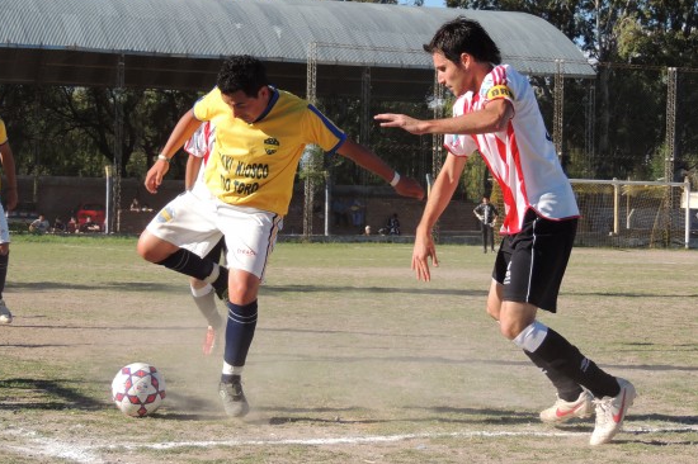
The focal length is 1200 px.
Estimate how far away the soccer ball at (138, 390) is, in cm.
635.2
